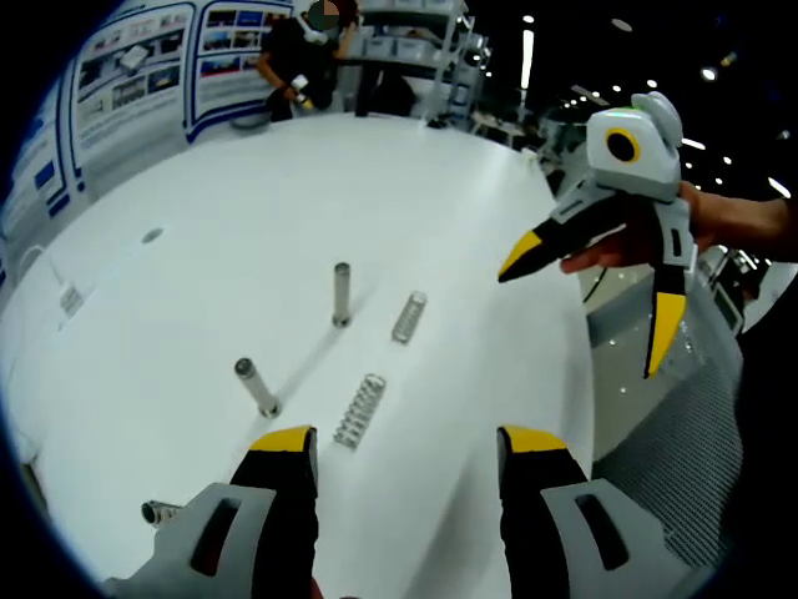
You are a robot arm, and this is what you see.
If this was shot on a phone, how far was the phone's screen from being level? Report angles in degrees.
45°
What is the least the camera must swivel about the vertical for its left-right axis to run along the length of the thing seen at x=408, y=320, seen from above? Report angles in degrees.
69°
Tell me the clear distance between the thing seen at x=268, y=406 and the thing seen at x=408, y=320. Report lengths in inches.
4 inches
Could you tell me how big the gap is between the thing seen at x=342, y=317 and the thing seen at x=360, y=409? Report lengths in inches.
2 inches
